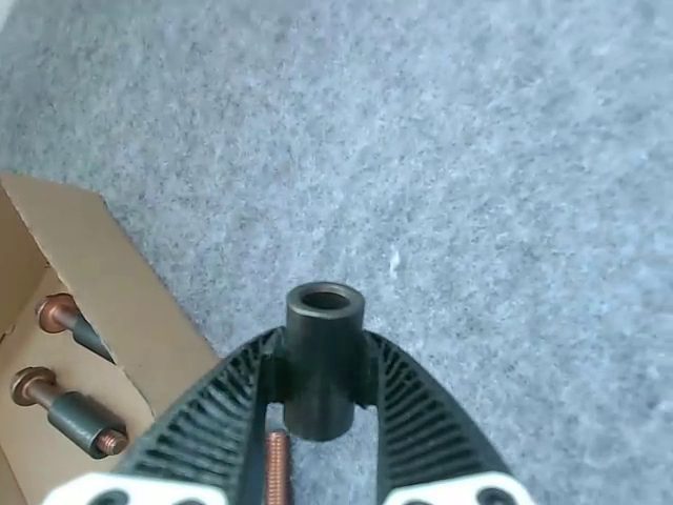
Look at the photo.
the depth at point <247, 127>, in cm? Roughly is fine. 21
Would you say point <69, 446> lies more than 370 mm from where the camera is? no
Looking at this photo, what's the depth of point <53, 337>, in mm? 259
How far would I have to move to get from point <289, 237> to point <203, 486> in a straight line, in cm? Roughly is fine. 13
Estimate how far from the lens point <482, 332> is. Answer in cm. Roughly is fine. 16
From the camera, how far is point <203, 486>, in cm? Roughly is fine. 8
